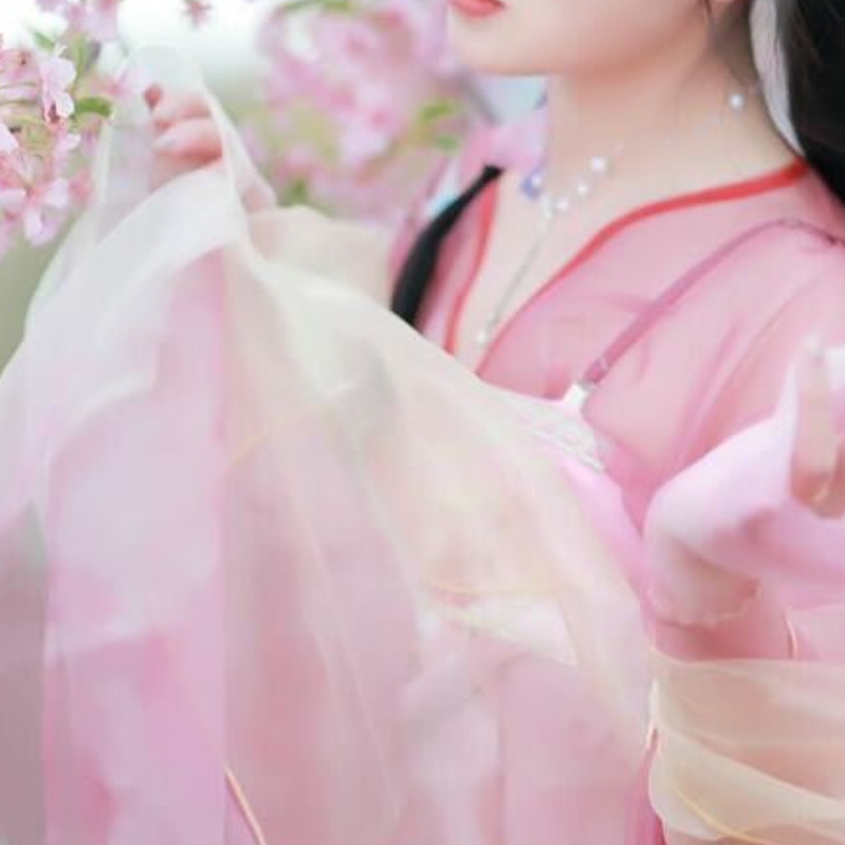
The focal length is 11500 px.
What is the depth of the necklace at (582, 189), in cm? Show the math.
Edges: (469, 349), (754, 84)
True span: about 17.2 cm
Span in pixels = sqrt((754 - 469)^2 + (349 - 84)^2) = 389 px
Distance from the camera = focal length * true span / span in pixels = 11500 * 17.2 / 389 = 508.5 cm
